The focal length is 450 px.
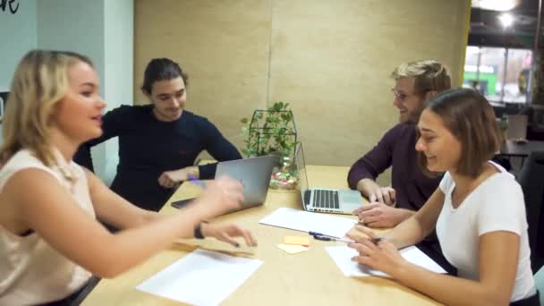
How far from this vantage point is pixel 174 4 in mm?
3262

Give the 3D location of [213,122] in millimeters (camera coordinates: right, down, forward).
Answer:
(-446, -235, 3402)

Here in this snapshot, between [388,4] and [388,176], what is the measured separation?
50.5 inches

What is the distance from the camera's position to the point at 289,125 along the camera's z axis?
3227 millimetres

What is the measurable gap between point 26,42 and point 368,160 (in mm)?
2001

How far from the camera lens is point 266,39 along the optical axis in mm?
3309

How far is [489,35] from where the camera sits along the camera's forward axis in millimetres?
4020

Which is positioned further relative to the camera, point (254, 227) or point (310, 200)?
point (310, 200)

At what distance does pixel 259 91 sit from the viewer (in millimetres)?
3369

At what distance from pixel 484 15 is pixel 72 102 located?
3885mm

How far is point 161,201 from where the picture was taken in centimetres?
235

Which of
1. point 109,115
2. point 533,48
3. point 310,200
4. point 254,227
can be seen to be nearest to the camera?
point 254,227

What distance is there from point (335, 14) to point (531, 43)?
222cm

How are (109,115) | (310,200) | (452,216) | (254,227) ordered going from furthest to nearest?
(109,115) → (310,200) → (254,227) → (452,216)

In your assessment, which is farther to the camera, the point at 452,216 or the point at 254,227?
the point at 254,227

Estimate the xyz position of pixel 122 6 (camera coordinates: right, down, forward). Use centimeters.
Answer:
(-99, -97, 295)

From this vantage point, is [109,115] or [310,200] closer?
[310,200]

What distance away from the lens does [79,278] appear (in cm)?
117

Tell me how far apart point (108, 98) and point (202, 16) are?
1.00 m

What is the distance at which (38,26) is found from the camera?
2615 millimetres

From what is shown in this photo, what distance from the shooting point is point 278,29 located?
3.30m

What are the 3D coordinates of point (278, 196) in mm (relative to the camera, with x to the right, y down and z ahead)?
(30, 197, 2027)

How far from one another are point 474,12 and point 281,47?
1803mm
